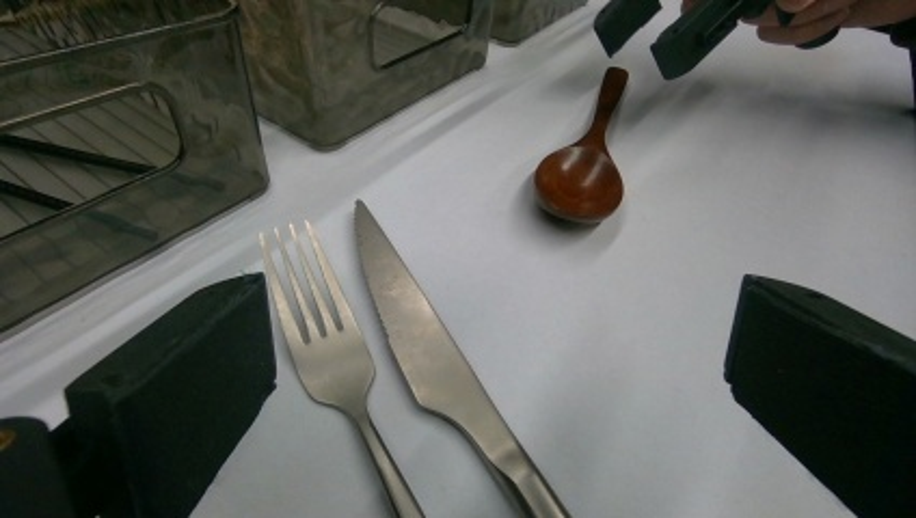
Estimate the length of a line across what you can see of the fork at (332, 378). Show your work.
Physical span: about 2.3 cm
Endpoints: (304, 390), (372, 362)
Span in pixels = sqrt((372 - 304)^2 + (390 - 362)^2) = 74 px
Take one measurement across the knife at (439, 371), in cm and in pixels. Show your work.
Physical span: about 2.1 cm
Endpoints: (412, 390), (463, 357)
Span in pixels = sqrt((463 - 412)^2 + (390 - 357)^2) = 61 px
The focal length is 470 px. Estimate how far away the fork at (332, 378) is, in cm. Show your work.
Depth = focal length * physical span / span in pixels = 470 * 2.3 / 74 = 14.6 cm
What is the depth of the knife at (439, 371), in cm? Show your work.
Depth = focal length * physical span / span in pixels = 470 * 2.1 / 61 = 16.2 cm
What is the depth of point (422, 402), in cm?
14.7
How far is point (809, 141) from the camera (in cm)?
28.9
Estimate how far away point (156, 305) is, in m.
0.167
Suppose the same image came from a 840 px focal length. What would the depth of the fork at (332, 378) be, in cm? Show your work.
Depth = focal length * physical span / span in pixels = 840 * 2.3 / 74 = 26.1 cm
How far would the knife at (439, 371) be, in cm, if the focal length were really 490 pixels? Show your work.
Depth = focal length * physical span / span in pixels = 490 * 2.1 / 61 = 16.9 cm
